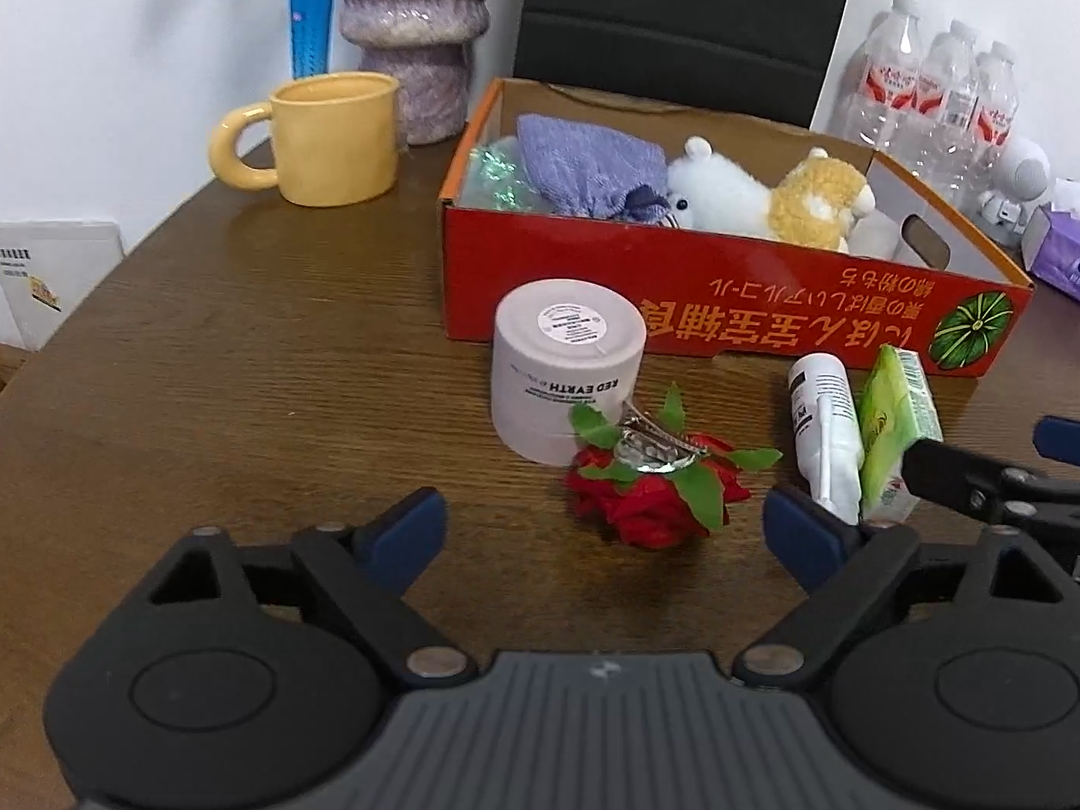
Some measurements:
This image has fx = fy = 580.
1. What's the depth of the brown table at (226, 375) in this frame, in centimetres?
About 22.4 cm.
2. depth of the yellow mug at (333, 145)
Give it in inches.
I'd estimate 13.1 in.
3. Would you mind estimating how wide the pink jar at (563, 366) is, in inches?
About 2.1 in.
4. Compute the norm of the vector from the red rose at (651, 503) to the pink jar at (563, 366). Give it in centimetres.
It's about 5.3 cm.
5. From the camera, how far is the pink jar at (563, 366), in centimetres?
Looks like 19.1 cm.
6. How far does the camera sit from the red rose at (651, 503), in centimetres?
I'd estimate 17.4 cm.
